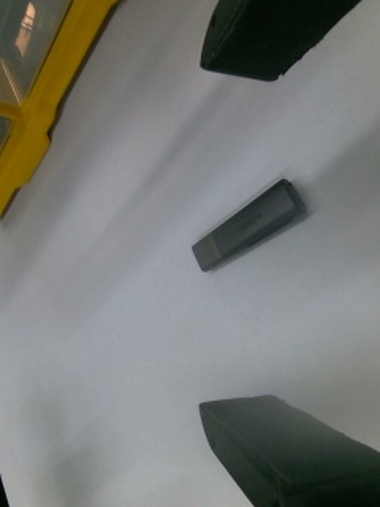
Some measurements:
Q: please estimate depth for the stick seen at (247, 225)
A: approximately 16.4 cm
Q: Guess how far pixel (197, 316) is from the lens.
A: approximately 19.6 cm
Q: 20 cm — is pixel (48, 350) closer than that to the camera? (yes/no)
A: no
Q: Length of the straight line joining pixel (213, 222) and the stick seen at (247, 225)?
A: approximately 2.7 cm
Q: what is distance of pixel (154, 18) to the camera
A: approximately 20.2 cm
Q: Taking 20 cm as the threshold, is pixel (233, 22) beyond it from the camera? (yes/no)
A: no
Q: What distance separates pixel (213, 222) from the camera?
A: approximately 18.6 cm
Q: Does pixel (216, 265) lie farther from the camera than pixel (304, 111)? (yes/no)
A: yes
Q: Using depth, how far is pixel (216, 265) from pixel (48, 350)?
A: approximately 20.2 cm
